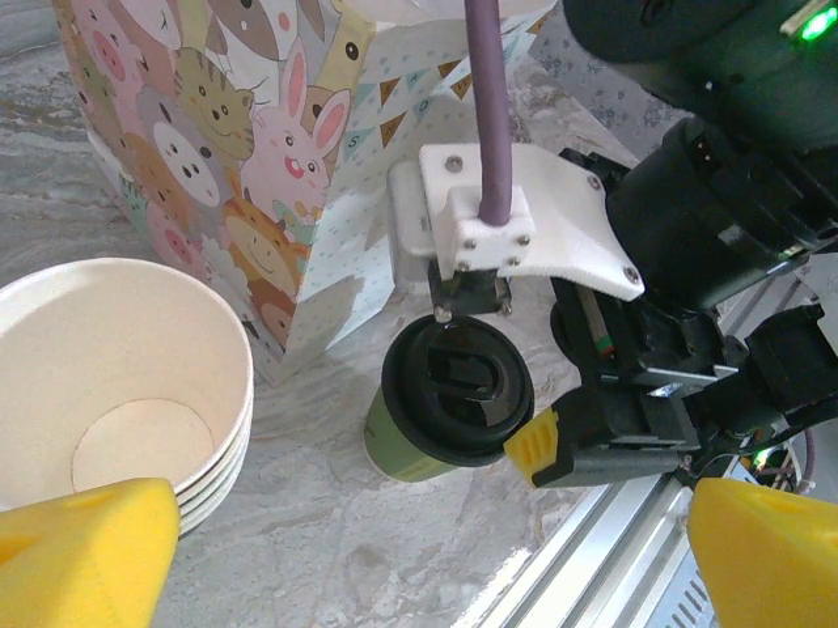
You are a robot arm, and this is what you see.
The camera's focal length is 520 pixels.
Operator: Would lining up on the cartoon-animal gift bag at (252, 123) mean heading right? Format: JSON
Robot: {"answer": false}
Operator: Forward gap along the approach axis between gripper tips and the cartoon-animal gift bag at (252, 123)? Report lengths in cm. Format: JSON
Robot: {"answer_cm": 14.8}
